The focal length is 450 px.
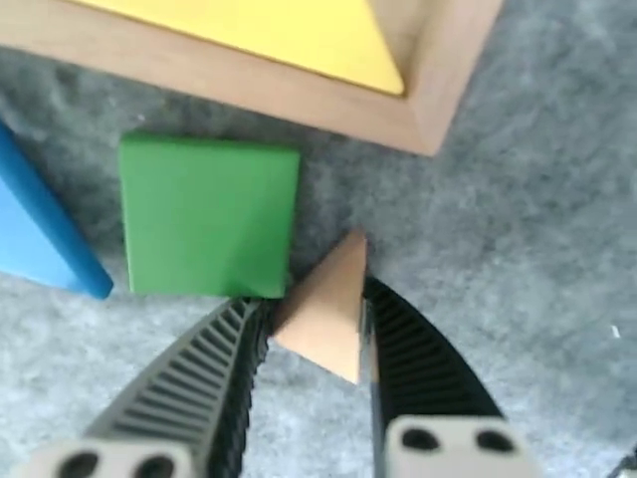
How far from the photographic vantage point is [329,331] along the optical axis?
4.61 inches

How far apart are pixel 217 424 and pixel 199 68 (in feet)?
0.214

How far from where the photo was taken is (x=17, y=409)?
13.3 cm

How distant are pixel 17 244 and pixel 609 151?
140 millimetres

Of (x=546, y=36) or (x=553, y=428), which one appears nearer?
(x=546, y=36)

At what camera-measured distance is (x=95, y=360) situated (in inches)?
5.00

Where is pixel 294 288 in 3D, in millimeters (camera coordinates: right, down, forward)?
(-6, 13, 121)

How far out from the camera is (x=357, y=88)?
0.090 meters

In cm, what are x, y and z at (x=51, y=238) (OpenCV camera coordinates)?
(-5.7, 0.0, 9.7)

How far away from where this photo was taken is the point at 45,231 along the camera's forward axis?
96 mm

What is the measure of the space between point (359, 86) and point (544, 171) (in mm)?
55

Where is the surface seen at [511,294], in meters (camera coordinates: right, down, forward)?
(0.056, 0.015, 0.130)

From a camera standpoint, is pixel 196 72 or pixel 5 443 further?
pixel 5 443

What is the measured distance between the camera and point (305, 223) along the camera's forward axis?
4.45 inches

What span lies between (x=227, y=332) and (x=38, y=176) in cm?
5.2

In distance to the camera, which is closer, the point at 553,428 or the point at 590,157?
the point at 590,157

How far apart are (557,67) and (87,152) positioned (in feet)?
0.349

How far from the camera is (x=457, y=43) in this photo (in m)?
0.088

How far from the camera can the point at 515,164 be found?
0.364ft

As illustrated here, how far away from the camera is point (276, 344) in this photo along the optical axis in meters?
0.130

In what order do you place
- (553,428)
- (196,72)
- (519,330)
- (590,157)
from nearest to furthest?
(196,72) → (590,157) → (519,330) → (553,428)

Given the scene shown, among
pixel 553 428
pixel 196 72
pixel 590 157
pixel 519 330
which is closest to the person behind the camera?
pixel 196 72

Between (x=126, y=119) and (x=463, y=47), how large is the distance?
0.233ft
